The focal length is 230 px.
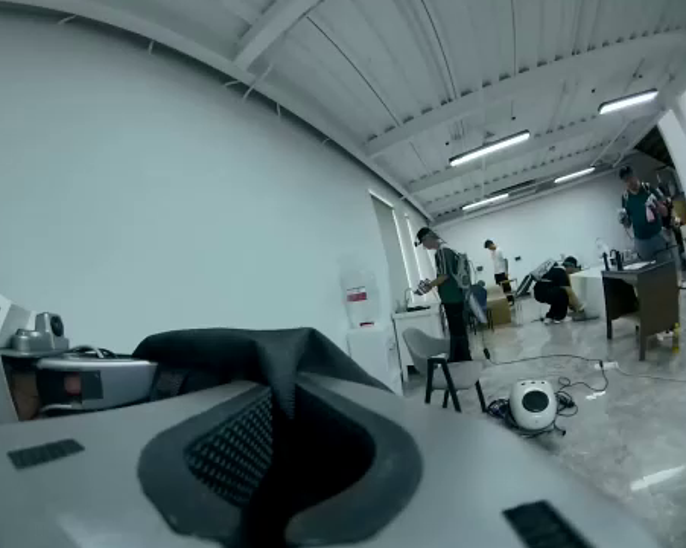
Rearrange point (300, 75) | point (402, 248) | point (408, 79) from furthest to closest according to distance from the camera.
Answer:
point (402, 248) > point (408, 79) > point (300, 75)

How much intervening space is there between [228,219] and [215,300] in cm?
42.7

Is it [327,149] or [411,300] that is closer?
[327,149]

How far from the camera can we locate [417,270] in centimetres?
422.0

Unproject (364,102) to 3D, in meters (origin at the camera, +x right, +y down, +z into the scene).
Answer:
(0.278, -1.667, 1.958)

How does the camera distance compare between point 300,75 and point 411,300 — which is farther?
point 411,300

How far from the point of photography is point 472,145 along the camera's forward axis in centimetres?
317.3

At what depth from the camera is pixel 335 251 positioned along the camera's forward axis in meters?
1.870

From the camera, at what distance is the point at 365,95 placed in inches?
73.06

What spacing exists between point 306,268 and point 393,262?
2274 mm

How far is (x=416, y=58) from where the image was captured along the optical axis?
1511 mm

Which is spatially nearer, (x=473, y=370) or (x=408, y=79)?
(x=473, y=370)

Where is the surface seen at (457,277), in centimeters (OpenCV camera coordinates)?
(126.2, 5.2, 251.4)

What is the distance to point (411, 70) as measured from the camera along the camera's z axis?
1642mm

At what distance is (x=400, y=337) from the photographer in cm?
258.1

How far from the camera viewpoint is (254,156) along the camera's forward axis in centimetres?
130.1

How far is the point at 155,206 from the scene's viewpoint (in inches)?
28.84

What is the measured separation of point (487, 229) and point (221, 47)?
5503mm

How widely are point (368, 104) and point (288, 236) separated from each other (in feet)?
5.506

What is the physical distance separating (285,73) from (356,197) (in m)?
1.455

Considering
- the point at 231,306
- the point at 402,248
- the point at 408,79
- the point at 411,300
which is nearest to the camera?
the point at 231,306

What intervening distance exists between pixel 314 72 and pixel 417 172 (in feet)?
9.184

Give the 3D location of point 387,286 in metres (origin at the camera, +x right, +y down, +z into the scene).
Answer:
(0.504, 0.149, 2.669)
